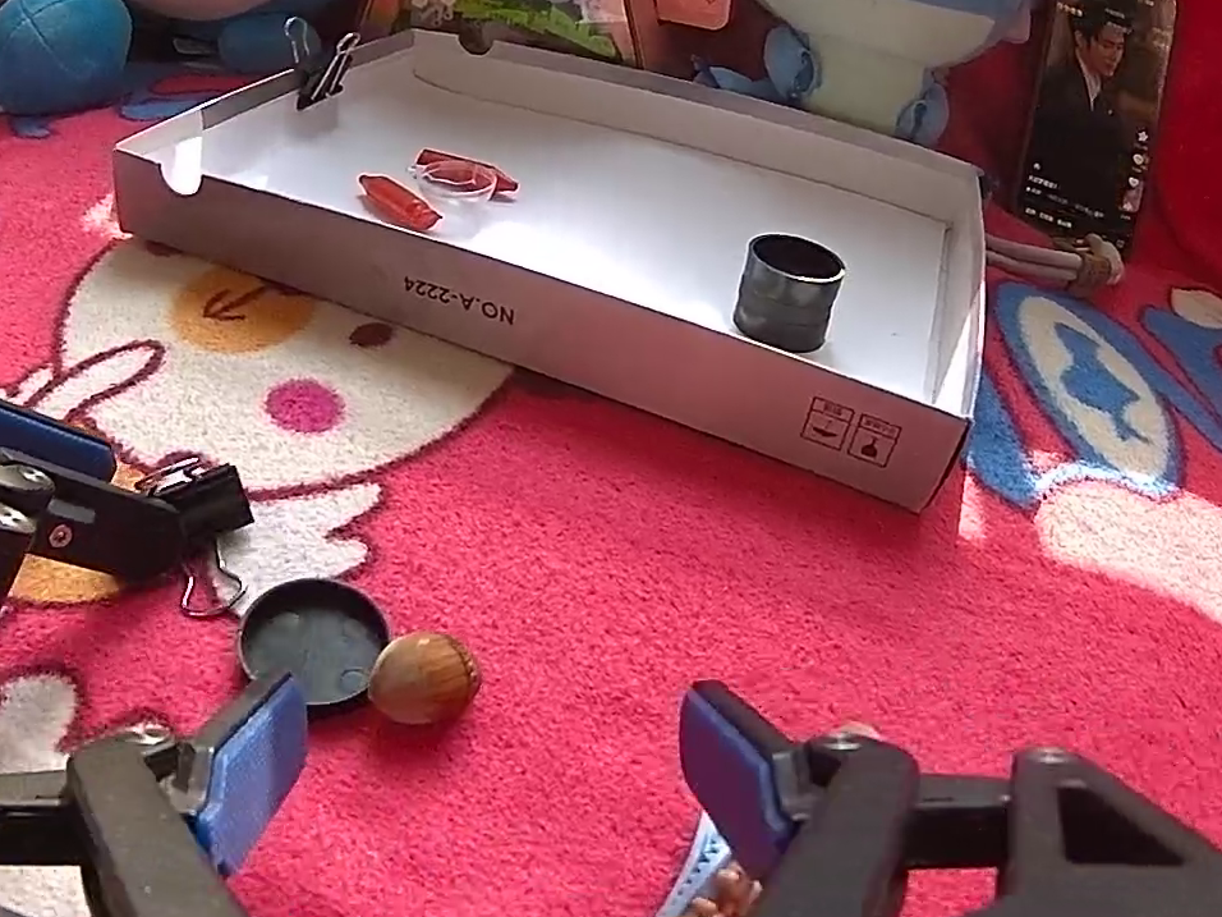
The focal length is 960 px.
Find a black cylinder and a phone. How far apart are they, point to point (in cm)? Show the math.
Black cylinder: pixel (786, 279), depth ≈ 29.7 cm
Phone: pixel (1085, 169), depth ≈ 43.0 cm
Difference across the image ≈ 24.5 cm
Depth difference = 43.0 - 29.7 = 13.3 cm
Total distance = √(difference across the image² + depth difference²) = √(24.5² + 13.3²) = 27.9 cm
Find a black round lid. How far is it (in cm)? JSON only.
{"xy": [318, 631], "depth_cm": 20.8}
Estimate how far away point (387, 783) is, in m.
0.184
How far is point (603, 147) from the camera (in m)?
0.437
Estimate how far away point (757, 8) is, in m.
0.441
